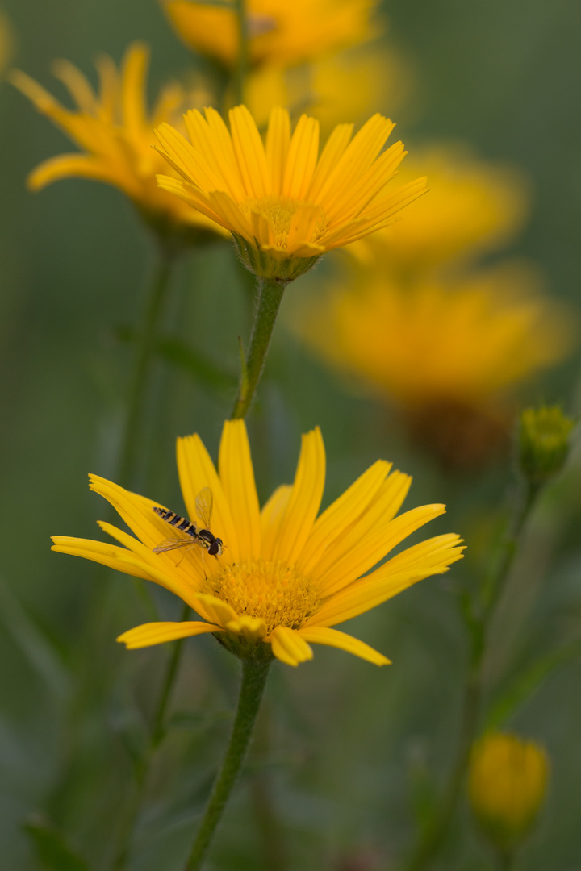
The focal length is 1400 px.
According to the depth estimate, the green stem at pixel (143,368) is 20.0cm from the camera.
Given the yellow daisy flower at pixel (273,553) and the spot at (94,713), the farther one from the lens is the spot at (94,713).
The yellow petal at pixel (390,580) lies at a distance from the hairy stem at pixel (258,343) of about 3.3cm.
